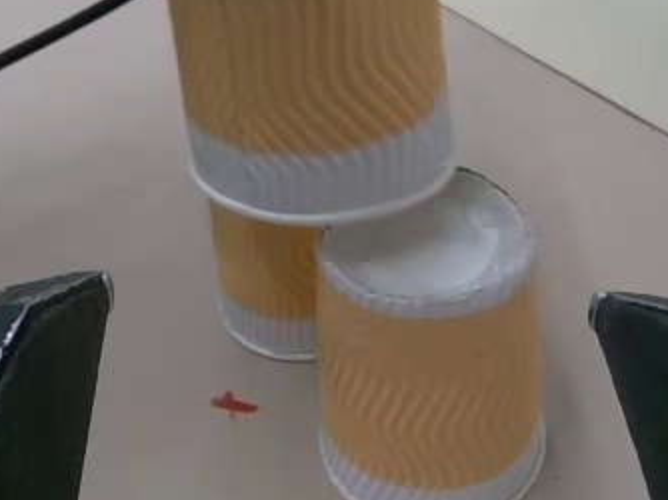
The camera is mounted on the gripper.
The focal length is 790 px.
Q1. I'm wondering how far the spot at pixel (447, 237) is from the spot at pixel (343, 267). Use inches. Roughly is fine. Digits only.
A1. 1

Q2. What distance separates the spot at pixel (325, 141) from the spot at pixel (479, 457)? Use inches. Roughly is fine. Digits only.
A2. 4

Q3. Could you work out the distance between the spot at pixel (1, 453) and the spot at pixel (351, 137)? Use inches. Roughly is fine. Digits only.
A3. 5

Q4. What's the distance to the spot at pixel (343, 267) from the camera position? Use inches. Roughly is fine. Digits only.
A4. 8

Q5. How far away does the spot at pixel (479, 457) sit from the point where this was shot? Use inches. Roughly is fine. Digits only.
A5. 8

Q6. Is the spot at pixel (351, 137) less than 3 in from the camera? Answer yes or no.
A6. No.

Q7. Which has more distance from the camera: the spot at pixel (1, 453) or the spot at pixel (447, 237)?
A7. spot at pixel (447, 237)

Q8. how far away is the spot at pixel (325, 141) from the camera in this shot
Use inches. Roughly is fine. Digits only.
A8. 7

